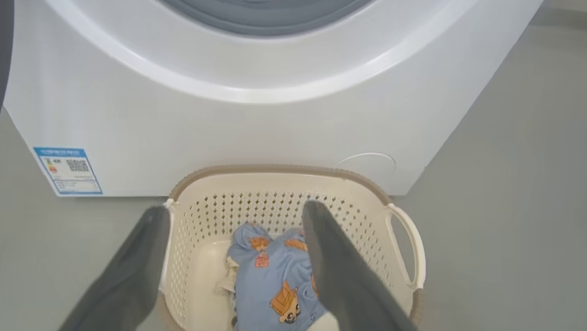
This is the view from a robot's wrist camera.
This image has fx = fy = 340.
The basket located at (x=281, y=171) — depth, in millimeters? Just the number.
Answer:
457
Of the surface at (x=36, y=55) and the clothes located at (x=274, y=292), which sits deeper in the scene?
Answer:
clothes located at (x=274, y=292)
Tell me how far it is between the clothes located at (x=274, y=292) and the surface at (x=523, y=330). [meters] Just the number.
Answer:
0.349
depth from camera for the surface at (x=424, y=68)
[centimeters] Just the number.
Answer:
40.1
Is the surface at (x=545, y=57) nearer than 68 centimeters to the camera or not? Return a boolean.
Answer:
false
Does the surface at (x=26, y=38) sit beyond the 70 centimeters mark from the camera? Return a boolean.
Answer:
false
